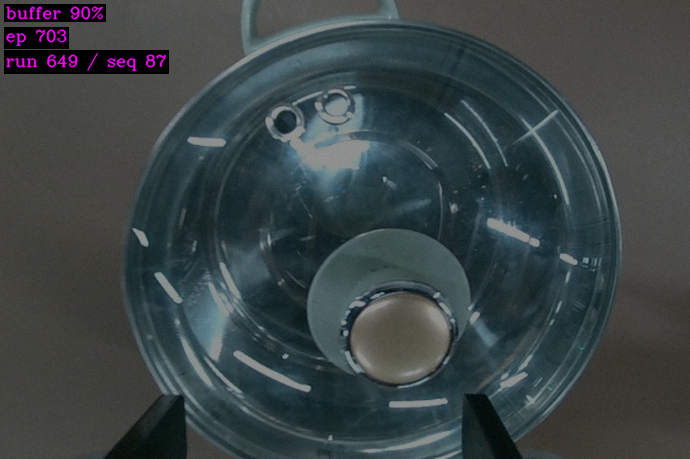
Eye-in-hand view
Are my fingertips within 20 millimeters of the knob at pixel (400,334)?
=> No
